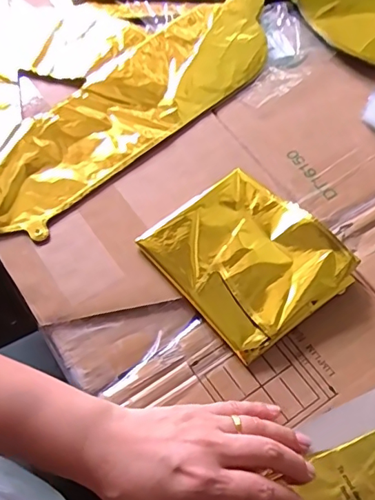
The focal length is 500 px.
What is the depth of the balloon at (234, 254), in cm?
41.1
